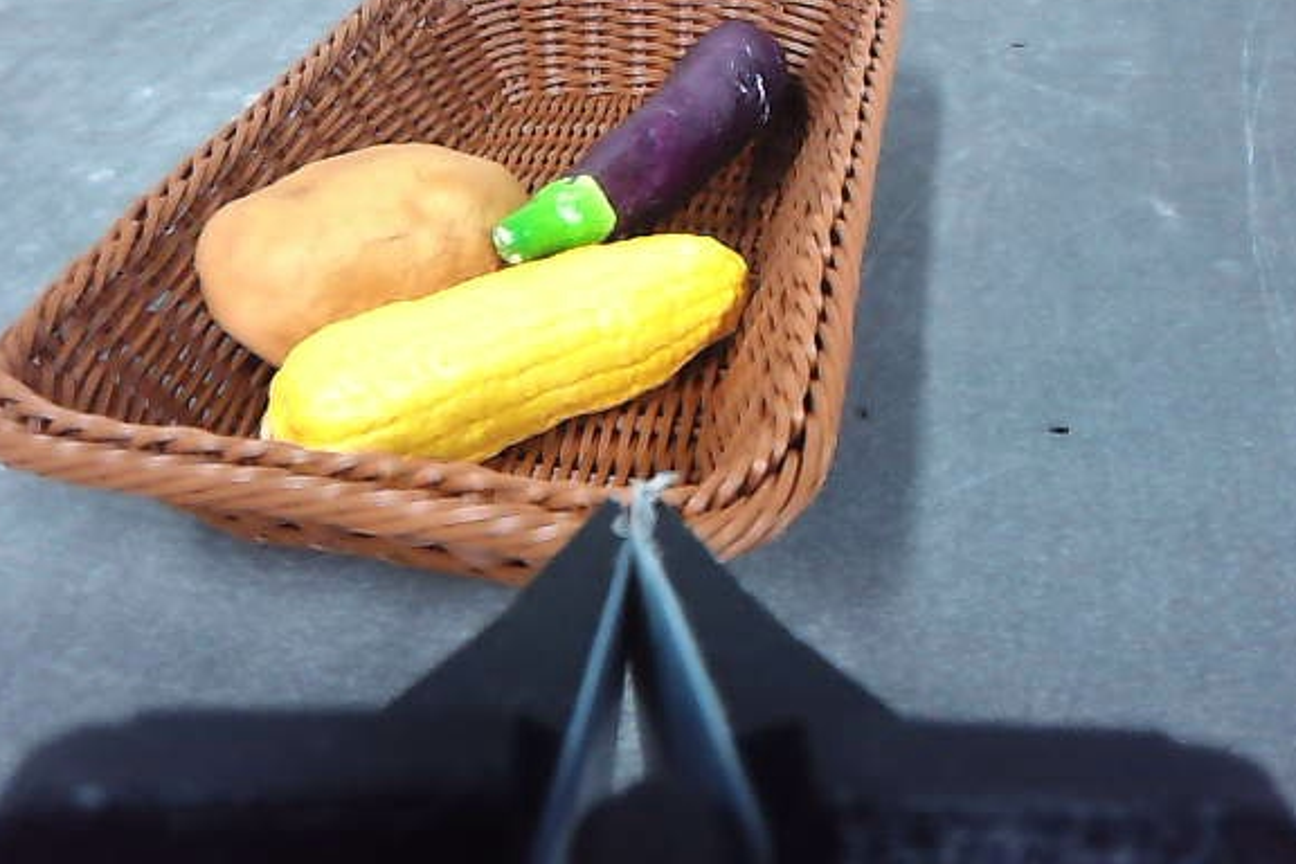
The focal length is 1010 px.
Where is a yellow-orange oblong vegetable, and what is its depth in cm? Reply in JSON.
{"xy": [455, 372], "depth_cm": 23.6}
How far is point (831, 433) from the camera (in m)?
0.200
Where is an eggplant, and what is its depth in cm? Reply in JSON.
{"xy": [705, 113], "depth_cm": 31.5}
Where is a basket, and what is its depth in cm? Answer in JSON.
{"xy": [505, 50], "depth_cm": 41.4}
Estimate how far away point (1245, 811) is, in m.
0.053
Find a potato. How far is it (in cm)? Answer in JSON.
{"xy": [361, 230], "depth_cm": 25.4}
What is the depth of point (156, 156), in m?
0.417
